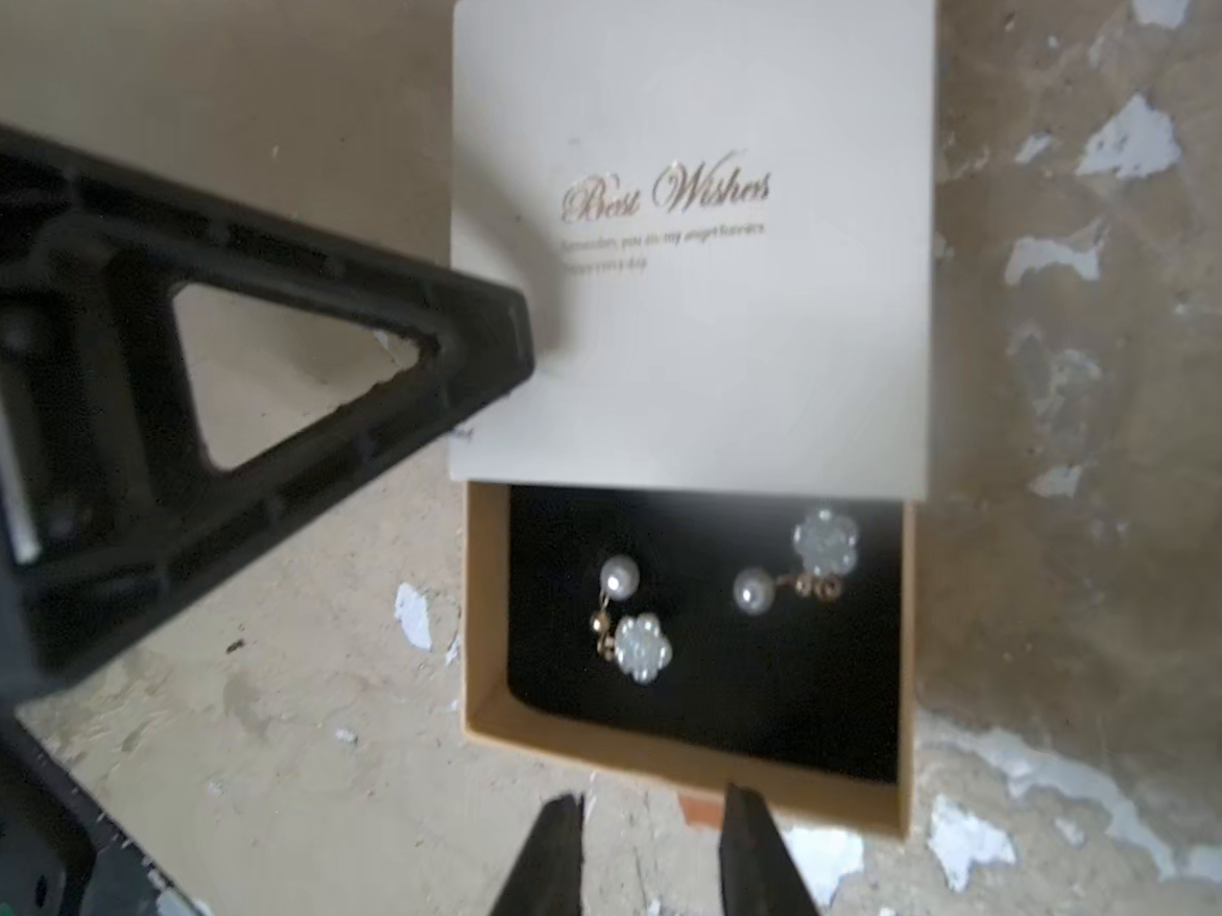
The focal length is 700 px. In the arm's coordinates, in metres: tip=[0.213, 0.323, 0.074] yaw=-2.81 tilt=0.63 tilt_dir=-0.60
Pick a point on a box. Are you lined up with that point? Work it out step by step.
Box: at (693, 90)
Where the gripper would land, going straight down: (739, 725)
Gap right in the image ≈ -0.003 m
Gap up in the image ≈ 0.108 m
Image right, in the arm's axes = (cos(yaw), sin(yaw)) = (cos(-2.81), sin(-2.81)) = (-0.946, -0.326)
Image up, in the arm's axes = (-sin(yaw), cos(yaw)) = (0.326, -0.946)
Move = gap right × image right + gap up × image up = -0.003 × (-0.946, -0.326) + 0.108 × (0.326, -0.946) = (0.038, -0.101) m
Goal = tip + move = (0.213, 0.323) + (0.038, -0.101) = (0.251, 0.222) m
Length of the move = √(0.038² + (-0.101)²) = 0.108 m
Lined up (within 0.02 m)? 0.108 ≥ 0.02, so no
